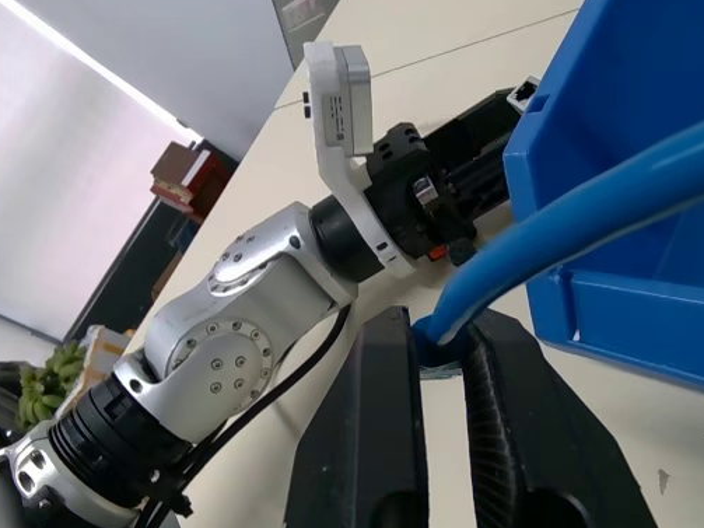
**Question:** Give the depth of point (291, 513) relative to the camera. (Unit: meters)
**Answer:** 0.060 m.

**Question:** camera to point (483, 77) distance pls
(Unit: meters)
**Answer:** 0.371 m.

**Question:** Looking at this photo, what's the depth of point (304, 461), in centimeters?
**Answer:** 6.5 cm.

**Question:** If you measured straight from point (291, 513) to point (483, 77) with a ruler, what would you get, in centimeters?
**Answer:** 35.9 cm.

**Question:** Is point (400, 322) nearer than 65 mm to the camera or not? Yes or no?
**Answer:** No.

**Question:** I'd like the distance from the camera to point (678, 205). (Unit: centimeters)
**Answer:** 5.3 cm.

